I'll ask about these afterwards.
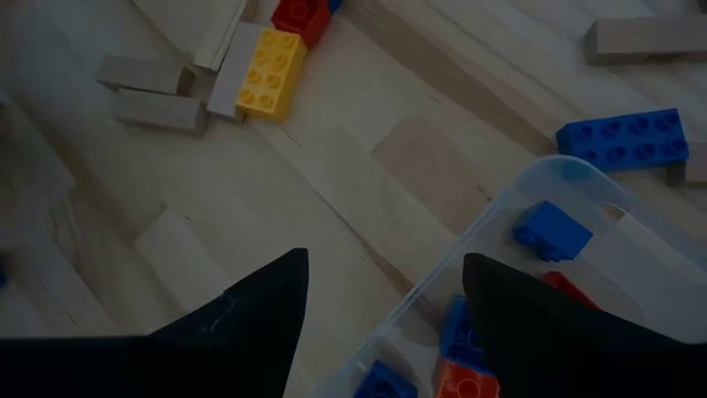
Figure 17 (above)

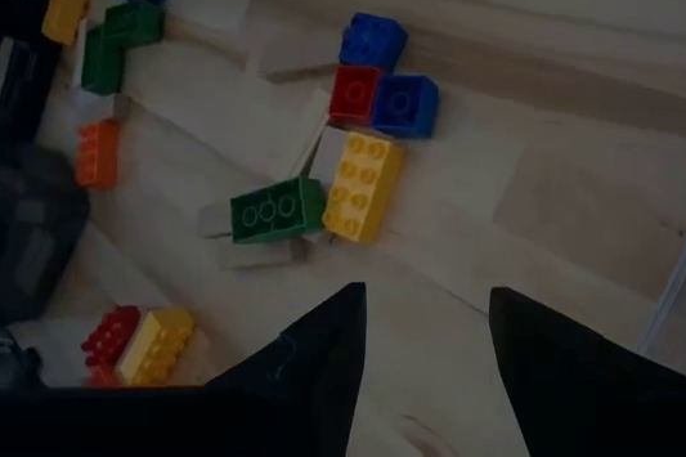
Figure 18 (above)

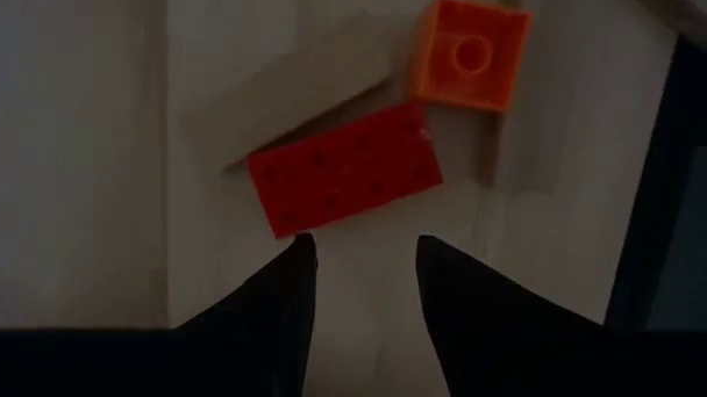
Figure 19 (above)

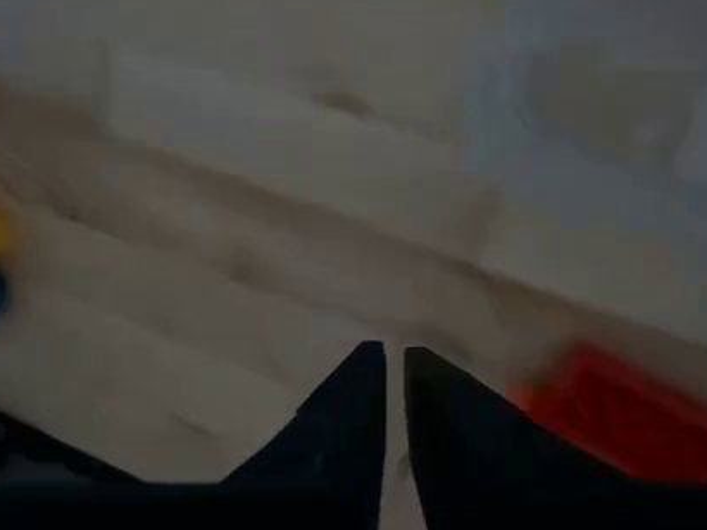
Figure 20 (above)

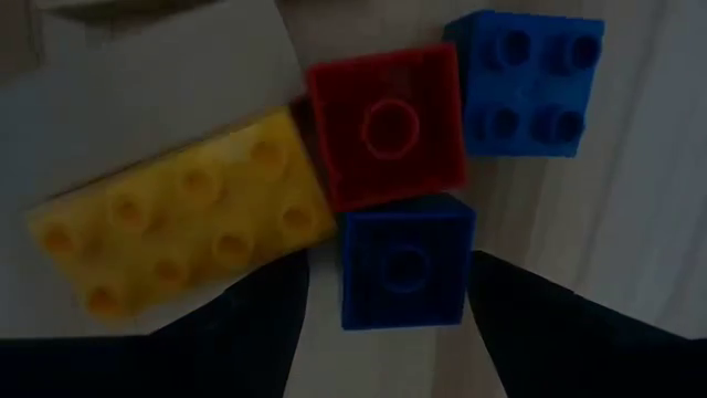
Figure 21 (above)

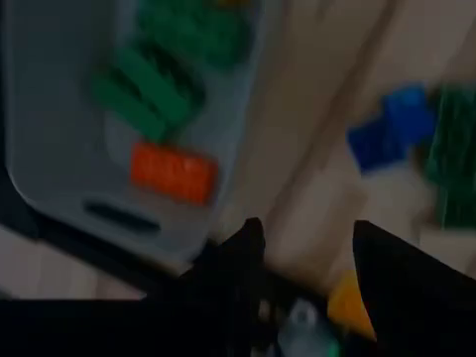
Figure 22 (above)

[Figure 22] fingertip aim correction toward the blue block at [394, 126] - 6 cm right / 2 cm up.
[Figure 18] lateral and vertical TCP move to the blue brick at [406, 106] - 0 cm left / 4 cm up.
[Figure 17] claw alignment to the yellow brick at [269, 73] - 8 cm left / 5 cm up.
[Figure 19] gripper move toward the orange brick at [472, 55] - 3 cm right / 6 cm up / 3 cm forward.
